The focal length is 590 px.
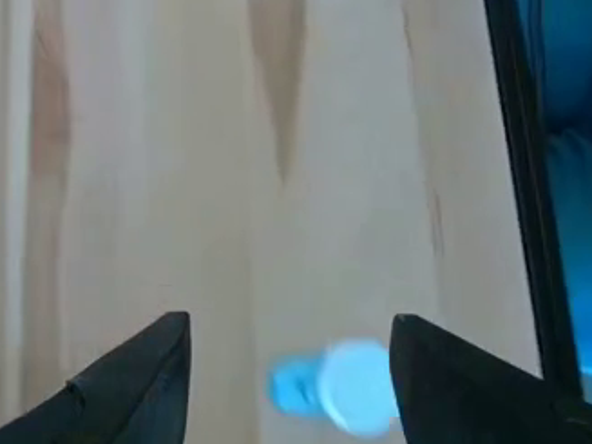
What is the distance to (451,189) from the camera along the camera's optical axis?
0.302 m

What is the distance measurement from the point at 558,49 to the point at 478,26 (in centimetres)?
28.3

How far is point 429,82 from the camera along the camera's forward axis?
0.312m

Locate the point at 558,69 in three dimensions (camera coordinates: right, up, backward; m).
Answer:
(0.246, 0.143, -0.577)

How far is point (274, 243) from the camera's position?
260 mm

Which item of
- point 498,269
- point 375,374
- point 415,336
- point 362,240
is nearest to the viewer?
point 415,336

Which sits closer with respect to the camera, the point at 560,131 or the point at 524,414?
the point at 524,414

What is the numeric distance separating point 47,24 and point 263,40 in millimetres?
97

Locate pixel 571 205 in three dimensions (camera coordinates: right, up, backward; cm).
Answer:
(24.5, 1.4, -54.5)

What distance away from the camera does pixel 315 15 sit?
296 mm

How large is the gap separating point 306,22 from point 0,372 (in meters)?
0.209

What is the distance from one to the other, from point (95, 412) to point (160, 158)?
0.194m

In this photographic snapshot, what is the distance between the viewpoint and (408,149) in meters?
0.298

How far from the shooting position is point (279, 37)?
285 mm

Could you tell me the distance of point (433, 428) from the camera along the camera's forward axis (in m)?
0.090

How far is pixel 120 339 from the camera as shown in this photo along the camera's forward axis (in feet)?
0.741

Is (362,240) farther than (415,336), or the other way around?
(362,240)
